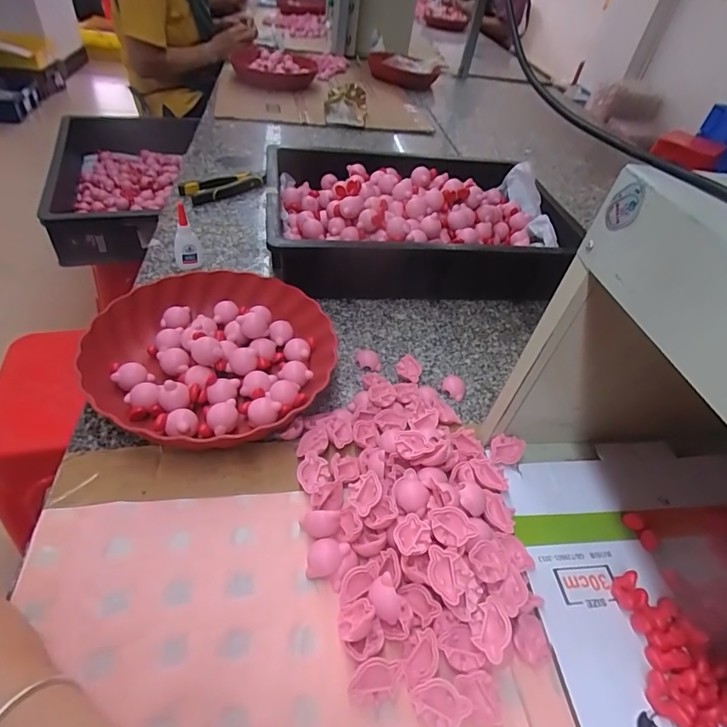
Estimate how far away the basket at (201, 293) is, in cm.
47.3
